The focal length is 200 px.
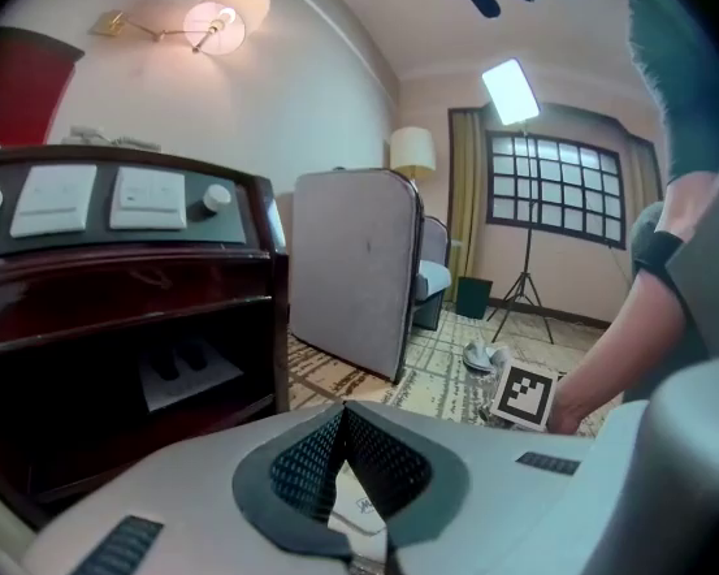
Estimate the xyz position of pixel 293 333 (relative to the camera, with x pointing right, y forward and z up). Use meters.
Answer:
(-0.295, 0.833, -0.205)

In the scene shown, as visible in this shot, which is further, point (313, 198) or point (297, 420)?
point (313, 198)

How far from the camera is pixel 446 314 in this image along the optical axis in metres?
1.542

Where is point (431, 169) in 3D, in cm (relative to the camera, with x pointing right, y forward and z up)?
(66.2, 164.0, 107.8)

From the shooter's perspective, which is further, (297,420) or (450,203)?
(450,203)

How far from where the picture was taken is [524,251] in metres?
1.901

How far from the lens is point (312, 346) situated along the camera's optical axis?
30.36 inches

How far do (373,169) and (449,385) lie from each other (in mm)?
723

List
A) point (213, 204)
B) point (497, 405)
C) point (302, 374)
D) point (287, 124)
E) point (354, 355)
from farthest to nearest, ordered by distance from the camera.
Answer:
point (287, 124)
point (354, 355)
point (302, 374)
point (213, 204)
point (497, 405)

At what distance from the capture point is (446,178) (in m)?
1.927

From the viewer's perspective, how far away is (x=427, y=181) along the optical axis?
2.005 metres

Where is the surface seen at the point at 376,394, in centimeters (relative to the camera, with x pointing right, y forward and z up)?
(5.2, 51.8, -30.6)

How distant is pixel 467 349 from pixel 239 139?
1297mm

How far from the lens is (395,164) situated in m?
1.687

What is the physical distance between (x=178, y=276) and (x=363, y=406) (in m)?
0.232

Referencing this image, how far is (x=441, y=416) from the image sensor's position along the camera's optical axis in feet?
1.435

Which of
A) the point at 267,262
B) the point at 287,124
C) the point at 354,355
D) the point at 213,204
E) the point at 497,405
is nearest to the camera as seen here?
the point at 497,405

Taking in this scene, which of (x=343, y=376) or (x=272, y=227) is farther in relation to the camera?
(x=343, y=376)

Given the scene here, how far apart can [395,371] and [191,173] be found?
655 mm

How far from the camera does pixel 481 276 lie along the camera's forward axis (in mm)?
2102

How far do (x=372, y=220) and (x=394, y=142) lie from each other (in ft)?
5.390

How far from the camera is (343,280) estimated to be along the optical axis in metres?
0.643

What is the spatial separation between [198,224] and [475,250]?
244.3 centimetres
